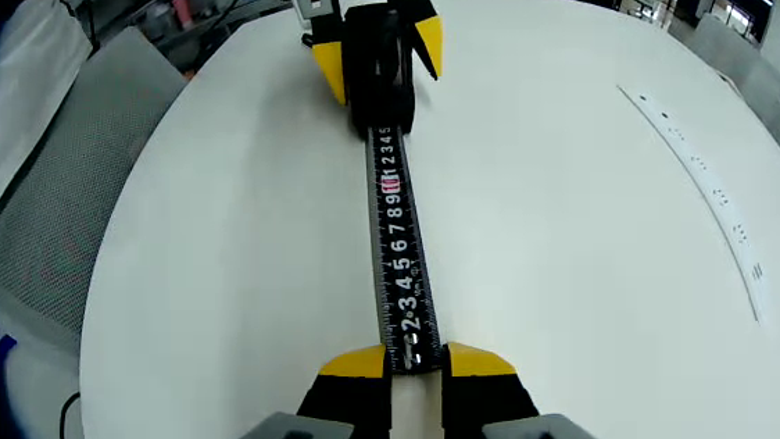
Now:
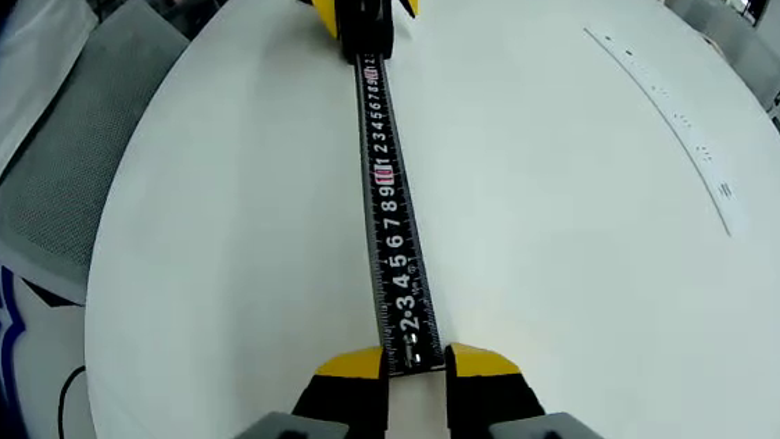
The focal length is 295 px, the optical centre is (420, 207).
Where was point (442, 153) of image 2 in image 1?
[474, 273]
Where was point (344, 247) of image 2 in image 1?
hidden
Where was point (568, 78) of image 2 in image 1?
[608, 156]
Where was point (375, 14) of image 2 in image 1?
[392, 78]
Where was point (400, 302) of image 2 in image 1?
moved
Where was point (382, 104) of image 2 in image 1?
[401, 205]
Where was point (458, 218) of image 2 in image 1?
hidden
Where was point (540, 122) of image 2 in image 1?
[583, 223]
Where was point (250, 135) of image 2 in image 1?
[244, 225]
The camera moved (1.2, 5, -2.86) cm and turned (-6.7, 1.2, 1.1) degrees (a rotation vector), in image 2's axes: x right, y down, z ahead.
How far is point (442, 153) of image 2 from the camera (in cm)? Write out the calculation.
Match in image 1: (474, 273)
Lens distortion: small
Corrected for the turn = (474, 273) rotated by (6.7, -1.2, -1.1) degrees = (468, 236)
Parallax in y = 236 - 153 = 83 px
Pixels from centre = 236 - 207 = 29 px
Depth = (focal length * move down - pixels from centre * move ahead) / parallax = (295 * 5 - 29 * (-2.86)) / 83 = (1475 - (-82.94)) / 83 = 1557.94 / 83 = 18.8 cm
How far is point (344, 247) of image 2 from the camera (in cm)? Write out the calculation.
Match in image 1: hidden, so can't triangulate
Depth by eye ≈ 15.2 cm
